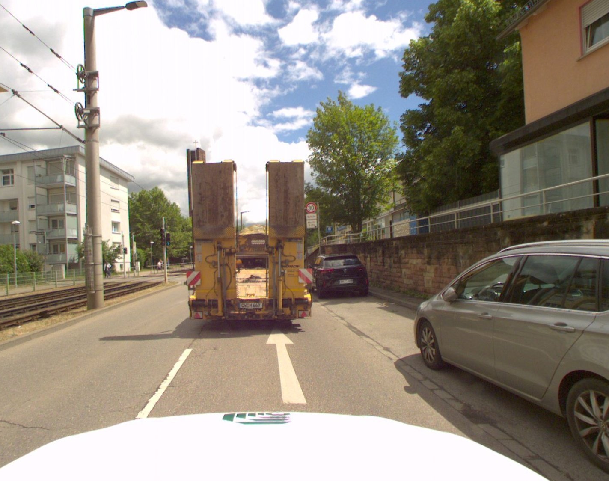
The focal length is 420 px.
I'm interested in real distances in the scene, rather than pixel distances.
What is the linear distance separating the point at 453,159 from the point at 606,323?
13994 mm

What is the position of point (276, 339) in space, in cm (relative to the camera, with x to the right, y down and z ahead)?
(-58, 184, 773)

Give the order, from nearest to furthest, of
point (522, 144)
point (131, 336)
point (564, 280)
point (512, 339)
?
1. point (564, 280)
2. point (512, 339)
3. point (131, 336)
4. point (522, 144)

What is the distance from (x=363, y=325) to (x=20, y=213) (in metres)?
48.1

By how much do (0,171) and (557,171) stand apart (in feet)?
175

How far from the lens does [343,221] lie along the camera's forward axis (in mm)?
25820

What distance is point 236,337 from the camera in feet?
25.3

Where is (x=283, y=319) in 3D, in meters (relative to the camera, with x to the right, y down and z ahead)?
(-0.52, 1.72, 9.11)

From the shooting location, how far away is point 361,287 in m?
14.7

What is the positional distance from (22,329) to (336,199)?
60.3 feet

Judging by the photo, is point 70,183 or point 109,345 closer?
point 109,345

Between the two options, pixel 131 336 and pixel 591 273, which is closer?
pixel 591 273

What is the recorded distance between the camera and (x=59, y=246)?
42902 mm

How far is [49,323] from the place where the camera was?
32.5 ft

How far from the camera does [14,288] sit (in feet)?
77.3

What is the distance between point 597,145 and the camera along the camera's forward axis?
10.8 metres

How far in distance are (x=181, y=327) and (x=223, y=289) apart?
1.41 m

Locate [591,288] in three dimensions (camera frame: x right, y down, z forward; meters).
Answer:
(2.06, 0.35, 3.34)

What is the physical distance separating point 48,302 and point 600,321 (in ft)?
62.0

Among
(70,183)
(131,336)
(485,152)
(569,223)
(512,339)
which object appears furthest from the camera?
(70,183)

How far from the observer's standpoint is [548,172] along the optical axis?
12204 millimetres

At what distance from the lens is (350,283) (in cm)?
1457

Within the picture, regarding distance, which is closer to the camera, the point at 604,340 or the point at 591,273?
the point at 604,340
